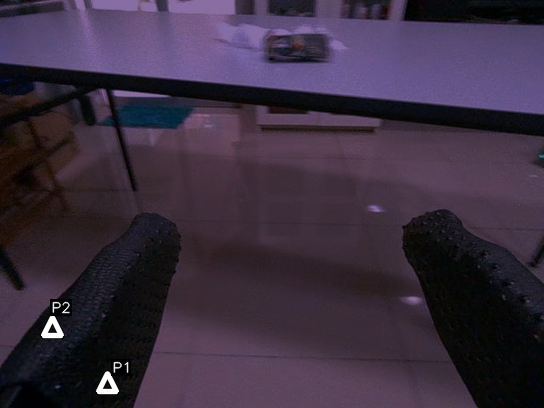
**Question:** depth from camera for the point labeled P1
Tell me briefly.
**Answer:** I'd estimate 6.2 cm.

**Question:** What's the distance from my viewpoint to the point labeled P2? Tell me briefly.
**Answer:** Roughly 5.8 cm from the viewpoint.

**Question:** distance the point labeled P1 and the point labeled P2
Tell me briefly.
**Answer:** I get 1.4 cm.

